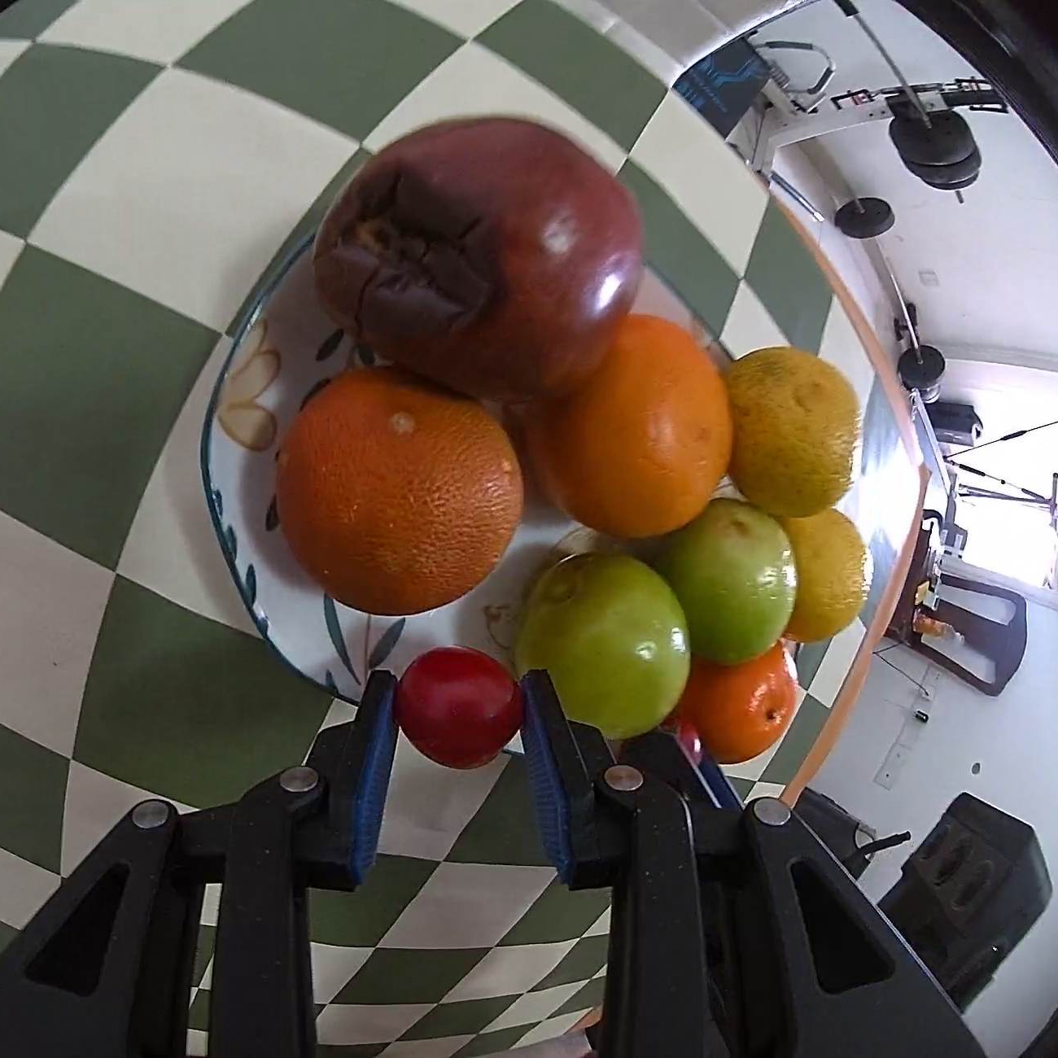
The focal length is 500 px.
Range to the flowered plate? In cm, please.
10.3 centimetres.
Would the small red fruit go between two walls 7.1 centimetres apart? Reply YES or NO.
YES.
closer one? the dark red apple / the small red fruit
The dark red apple.
